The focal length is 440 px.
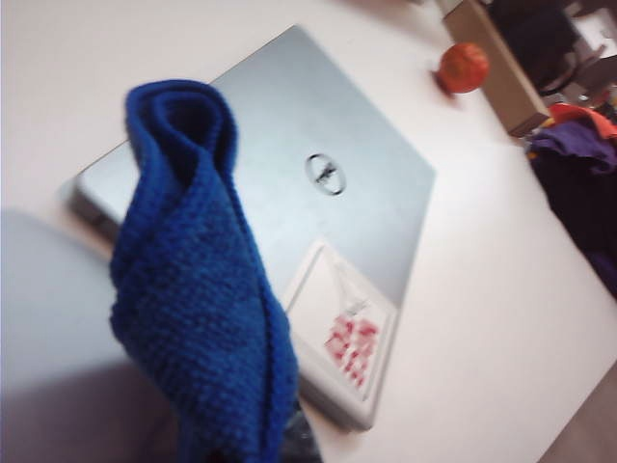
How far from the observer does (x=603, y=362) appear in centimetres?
61.1

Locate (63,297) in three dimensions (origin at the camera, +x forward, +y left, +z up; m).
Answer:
(0.218, 0.126, -0.032)

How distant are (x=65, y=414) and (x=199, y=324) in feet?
0.48

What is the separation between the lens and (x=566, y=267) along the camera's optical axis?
70.1cm

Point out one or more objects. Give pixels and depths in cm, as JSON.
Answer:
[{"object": "small round logo", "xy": [325, 174], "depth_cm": 37.4}]

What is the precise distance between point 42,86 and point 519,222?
0.62 m

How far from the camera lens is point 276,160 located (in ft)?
1.12

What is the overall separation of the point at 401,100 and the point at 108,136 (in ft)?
1.41

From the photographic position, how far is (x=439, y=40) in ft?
2.86

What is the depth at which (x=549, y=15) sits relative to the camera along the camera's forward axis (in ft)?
2.96

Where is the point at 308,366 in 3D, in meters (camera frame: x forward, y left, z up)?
(0.269, 0.005, -0.082)

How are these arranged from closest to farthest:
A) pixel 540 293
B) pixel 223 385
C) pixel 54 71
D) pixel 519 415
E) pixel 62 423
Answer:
pixel 223 385, pixel 62 423, pixel 54 71, pixel 519 415, pixel 540 293

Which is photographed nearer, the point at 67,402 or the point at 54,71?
the point at 67,402

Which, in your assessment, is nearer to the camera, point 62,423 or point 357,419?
point 62,423

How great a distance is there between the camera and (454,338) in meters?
0.41

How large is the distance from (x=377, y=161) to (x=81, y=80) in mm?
266

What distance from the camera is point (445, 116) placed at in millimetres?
688

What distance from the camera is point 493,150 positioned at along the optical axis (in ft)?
2.47
